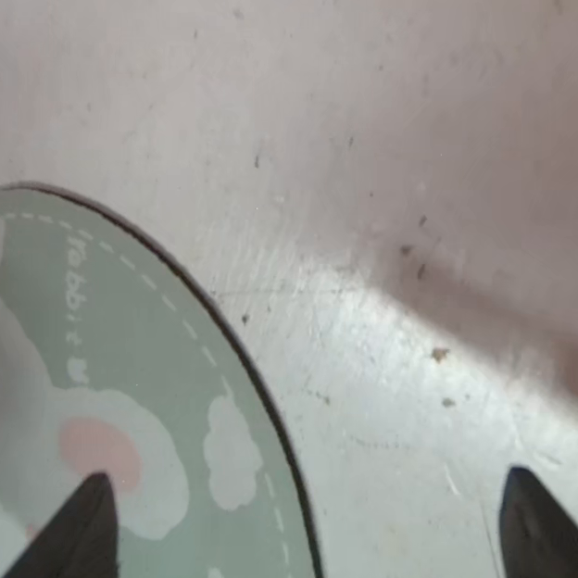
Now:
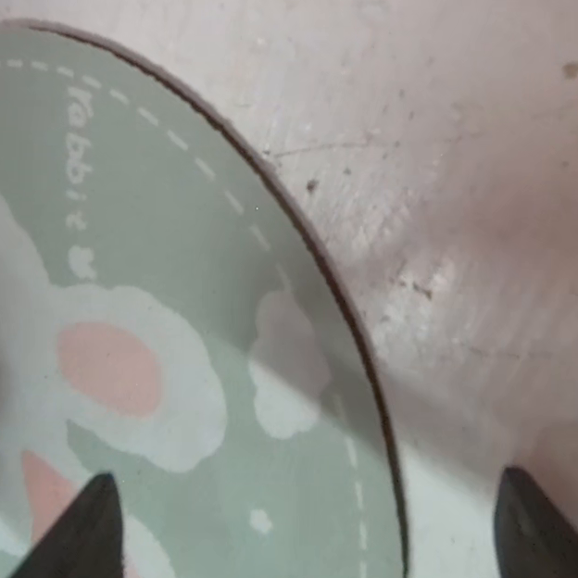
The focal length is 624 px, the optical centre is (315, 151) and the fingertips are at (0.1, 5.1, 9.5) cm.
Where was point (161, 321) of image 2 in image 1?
[138, 417]
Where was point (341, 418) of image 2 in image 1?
[270, 493]
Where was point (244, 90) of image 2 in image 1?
[196, 247]
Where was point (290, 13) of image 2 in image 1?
[226, 196]
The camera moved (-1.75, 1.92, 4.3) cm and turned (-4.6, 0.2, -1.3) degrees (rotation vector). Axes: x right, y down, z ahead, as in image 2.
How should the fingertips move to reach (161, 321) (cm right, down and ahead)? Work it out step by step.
Same point in image 1: (138, 417)
Lens distortion: small, but non-square pixels can throw off triangulation
Depth by eye ≈ 13.3 cm
Right of the camera ≈ -3.3 cm
Down from the camera ≈ 3.4 cm
Offset = (right, down, depth) − fingertips = (-3.3, 3.4, 13.3) − (0.1, 5.1, 9.5) = (-3.4, -1.7, 3.8) cm
Between the fingers? no
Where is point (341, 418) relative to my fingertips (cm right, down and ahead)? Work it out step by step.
Same point in image 1: (270, 493)
Lens distortion: small
Corrected for the turn = (270, 493) rotated by (4.6, -0.2, 1.3) degrees = (263, 429)
Disparity in x = 263 − 341 = -78 px
Pixels from centre = 263 − 315 = -52 px
Depth = (focal length × move right − pixels from centre × move ahead) ÷ disparity = (624 × (-1.75) − (-52) × 4.3) ÷ (-78) = (-1092 − (-223.6)) ÷ (-78) = -868.4 ÷ (-78) = 11.1 cm
Right of the camera ≈ 0.5 cm
Down from the camera ≈ 4.4 cm
Offset = (right, down, depth) − fingertips = (0.5, 4.4, 11.1) − (0.1, 5.1, 9.5) = (0.4, -0.7, 1.6) cm
Between the fingers? no
